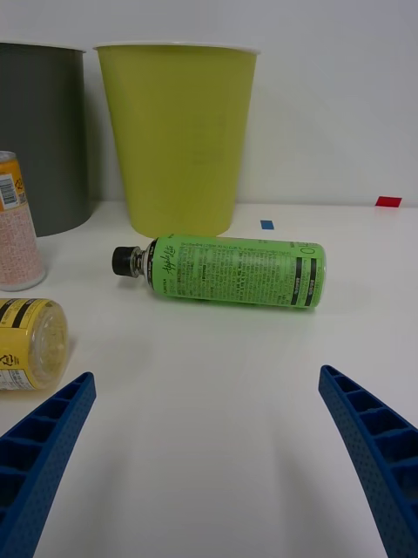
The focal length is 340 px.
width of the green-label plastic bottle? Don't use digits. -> Six centimetres
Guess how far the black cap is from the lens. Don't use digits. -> Thirty-four centimetres
